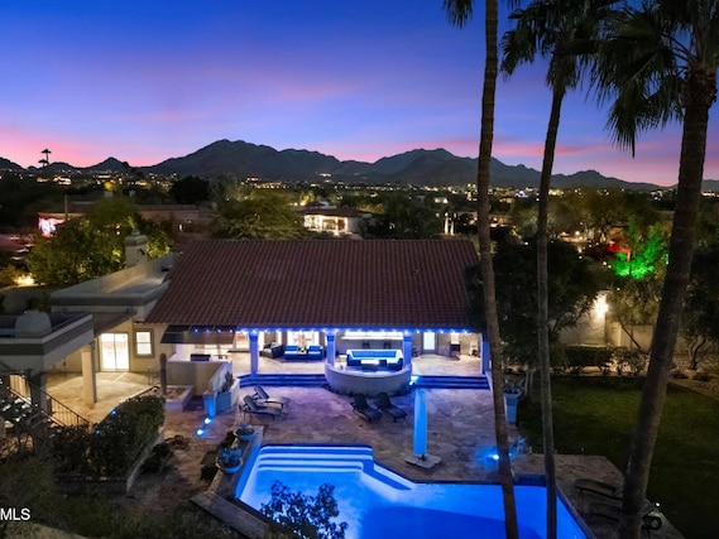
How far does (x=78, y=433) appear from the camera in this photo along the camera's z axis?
1511cm

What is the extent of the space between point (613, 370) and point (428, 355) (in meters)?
9.13

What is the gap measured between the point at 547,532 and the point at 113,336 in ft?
60.0

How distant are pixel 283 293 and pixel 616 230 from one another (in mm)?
58218

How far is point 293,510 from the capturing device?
1054 centimetres

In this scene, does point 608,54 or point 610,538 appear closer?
point 608,54

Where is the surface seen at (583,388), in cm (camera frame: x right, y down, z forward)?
(1012, 538, 2659)

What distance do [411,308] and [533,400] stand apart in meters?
6.39

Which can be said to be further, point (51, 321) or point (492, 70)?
point (51, 321)

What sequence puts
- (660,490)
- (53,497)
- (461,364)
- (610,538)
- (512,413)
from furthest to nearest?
(461,364)
(512,413)
(660,490)
(610,538)
(53,497)

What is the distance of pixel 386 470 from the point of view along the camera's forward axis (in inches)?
683

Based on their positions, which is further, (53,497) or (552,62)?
(552,62)

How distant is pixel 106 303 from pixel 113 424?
7.98 meters

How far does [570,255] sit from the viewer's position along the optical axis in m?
21.8

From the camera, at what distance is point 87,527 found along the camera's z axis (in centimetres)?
917

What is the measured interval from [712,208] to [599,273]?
34.6 metres

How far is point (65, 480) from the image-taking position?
47.5 ft

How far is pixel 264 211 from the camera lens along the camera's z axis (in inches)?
2219

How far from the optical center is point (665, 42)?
938 centimetres

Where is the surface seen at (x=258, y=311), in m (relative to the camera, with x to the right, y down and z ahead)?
(-4.42, 1.82, 25.20)

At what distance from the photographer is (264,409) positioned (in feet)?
68.8

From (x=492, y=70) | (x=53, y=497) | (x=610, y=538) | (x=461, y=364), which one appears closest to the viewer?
(x=53, y=497)

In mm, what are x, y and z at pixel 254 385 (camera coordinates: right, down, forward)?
(-4460, 4938, 24527)
